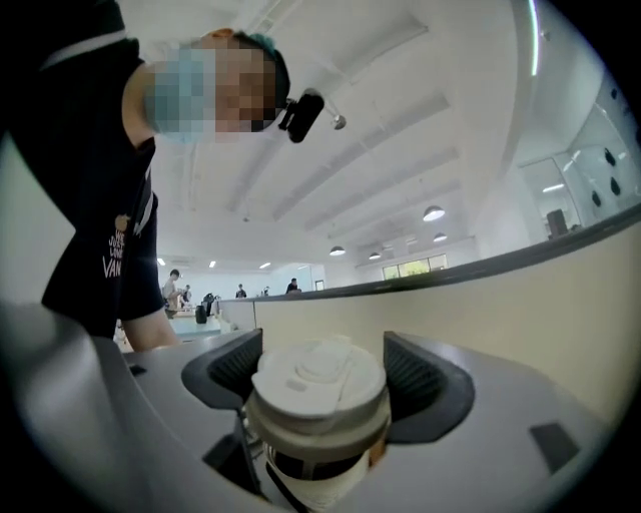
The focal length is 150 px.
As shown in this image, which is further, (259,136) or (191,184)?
(191,184)

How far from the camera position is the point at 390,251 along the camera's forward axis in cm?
600.2

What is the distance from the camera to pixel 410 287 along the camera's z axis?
332mm

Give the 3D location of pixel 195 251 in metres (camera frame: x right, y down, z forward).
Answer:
(-3.584, -0.140, 3.500)

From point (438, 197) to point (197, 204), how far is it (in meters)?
6.984

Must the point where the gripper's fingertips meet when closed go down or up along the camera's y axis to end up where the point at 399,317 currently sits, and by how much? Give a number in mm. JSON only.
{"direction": "down", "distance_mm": 97}

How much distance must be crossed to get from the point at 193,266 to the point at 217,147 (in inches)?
175.72

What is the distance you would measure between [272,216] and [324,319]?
488.2 cm

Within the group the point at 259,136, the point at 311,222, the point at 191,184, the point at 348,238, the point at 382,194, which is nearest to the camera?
the point at 259,136

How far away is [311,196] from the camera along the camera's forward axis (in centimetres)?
409.8

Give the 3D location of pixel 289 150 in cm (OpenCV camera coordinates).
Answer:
(-67.1, -214.2, 263.6)

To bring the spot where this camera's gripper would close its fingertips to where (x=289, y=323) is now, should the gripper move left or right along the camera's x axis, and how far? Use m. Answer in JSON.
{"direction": "left", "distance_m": 0.152}

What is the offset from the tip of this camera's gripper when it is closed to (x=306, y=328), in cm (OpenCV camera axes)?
(-6.0, 24.1, 47.9)

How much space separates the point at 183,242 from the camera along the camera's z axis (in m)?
3.295

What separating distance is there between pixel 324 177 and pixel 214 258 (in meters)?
3.734

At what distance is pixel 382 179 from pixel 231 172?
3671 mm

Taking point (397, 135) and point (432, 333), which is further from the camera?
point (397, 135)

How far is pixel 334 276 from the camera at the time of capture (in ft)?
19.011

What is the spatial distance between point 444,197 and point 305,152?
433.5 centimetres

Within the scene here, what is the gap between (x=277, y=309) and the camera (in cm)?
75.9

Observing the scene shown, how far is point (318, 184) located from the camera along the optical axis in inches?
138.87

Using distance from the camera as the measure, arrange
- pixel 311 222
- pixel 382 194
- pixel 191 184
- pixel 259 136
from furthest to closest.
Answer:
pixel 311 222
pixel 382 194
pixel 191 184
pixel 259 136

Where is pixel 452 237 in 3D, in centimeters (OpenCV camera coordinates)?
(495.0, -73.0, 473.4)

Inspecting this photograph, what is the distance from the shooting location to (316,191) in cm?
391.2

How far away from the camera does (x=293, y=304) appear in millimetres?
658

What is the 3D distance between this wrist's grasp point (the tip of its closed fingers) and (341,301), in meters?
0.383

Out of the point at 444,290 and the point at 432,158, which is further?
the point at 432,158
